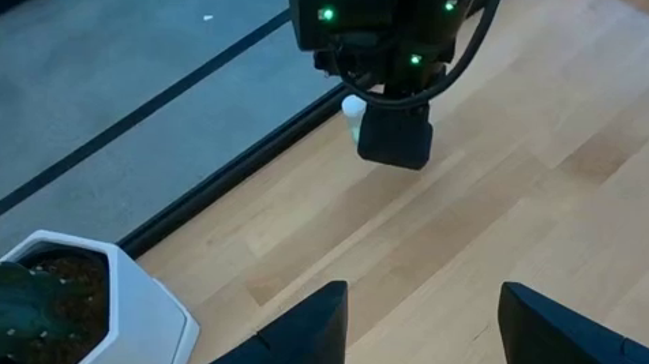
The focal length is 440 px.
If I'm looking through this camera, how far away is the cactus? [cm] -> 29.0 centimetres.
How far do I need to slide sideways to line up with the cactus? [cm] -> 26.4 centimetres left.
